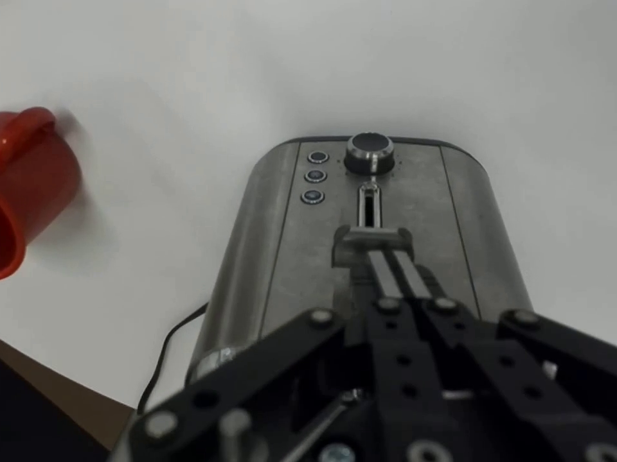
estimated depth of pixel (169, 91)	0.299 metres
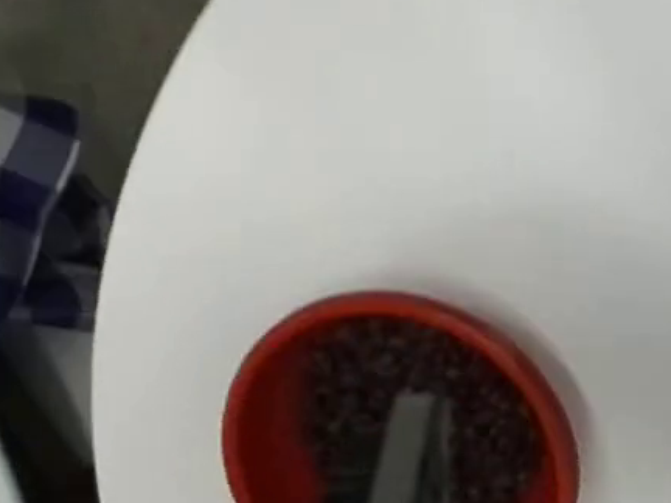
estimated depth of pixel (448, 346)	0.515 metres
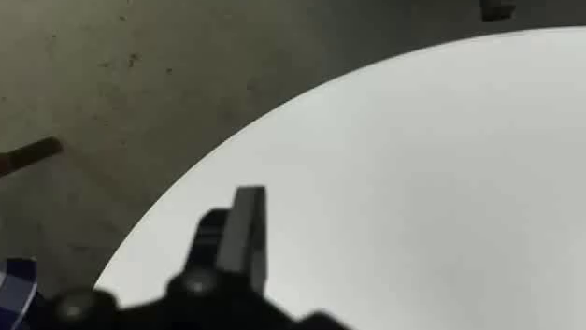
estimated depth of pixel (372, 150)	0.523 metres
